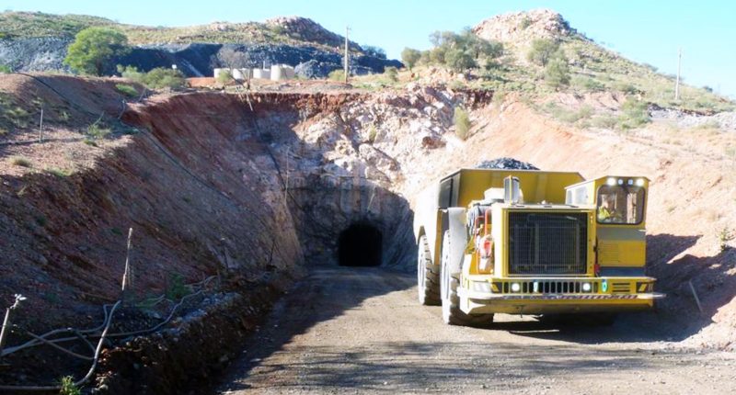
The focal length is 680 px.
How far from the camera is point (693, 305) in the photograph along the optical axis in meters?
11.6

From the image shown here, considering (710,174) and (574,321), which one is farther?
(710,174)

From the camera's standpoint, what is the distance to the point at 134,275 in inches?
468

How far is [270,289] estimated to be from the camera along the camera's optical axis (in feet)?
56.0

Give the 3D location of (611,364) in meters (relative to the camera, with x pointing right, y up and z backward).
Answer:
(3.17, -2.17, -8.80)

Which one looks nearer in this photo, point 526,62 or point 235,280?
point 235,280

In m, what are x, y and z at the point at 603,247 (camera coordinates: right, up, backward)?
(3.80, -0.81, -10.88)

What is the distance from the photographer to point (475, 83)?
40719 mm

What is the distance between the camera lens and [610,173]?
21.2m

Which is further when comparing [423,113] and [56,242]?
[423,113]

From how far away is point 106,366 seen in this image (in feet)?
24.0

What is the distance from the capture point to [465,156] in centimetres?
3391

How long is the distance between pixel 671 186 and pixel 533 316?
6.25 meters

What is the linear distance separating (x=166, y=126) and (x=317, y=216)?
1027 centimetres

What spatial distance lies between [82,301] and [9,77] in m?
15.5

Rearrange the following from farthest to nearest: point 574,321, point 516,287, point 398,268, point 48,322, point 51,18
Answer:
1. point 51,18
2. point 398,268
3. point 574,321
4. point 516,287
5. point 48,322

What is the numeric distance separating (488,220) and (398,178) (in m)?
23.5

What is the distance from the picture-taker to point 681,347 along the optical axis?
10039 mm

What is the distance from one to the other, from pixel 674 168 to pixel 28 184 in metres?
15.2

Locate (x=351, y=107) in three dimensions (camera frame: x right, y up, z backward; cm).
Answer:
(-89, 501, -3738)

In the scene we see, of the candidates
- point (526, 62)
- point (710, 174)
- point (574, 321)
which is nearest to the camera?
point (574, 321)

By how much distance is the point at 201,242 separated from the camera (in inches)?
676

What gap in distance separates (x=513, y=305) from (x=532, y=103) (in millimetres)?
25829
